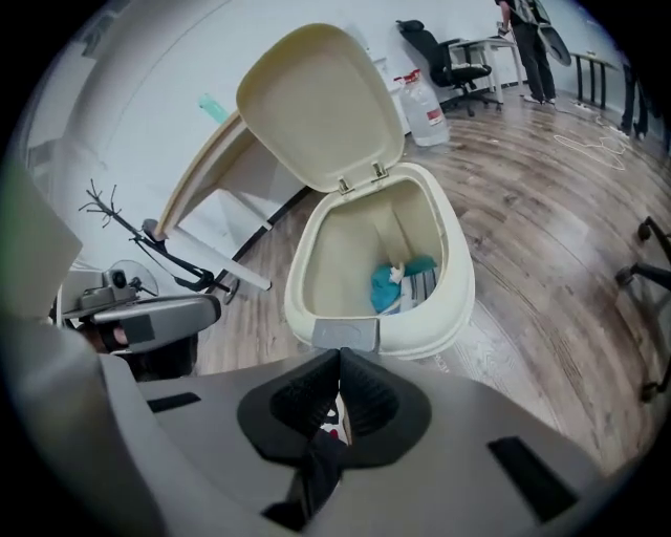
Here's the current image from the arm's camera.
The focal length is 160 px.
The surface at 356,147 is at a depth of 228 millimetres.
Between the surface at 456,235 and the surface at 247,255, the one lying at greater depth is the surface at 247,255.
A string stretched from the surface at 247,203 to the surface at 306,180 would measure 1776 millimetres.
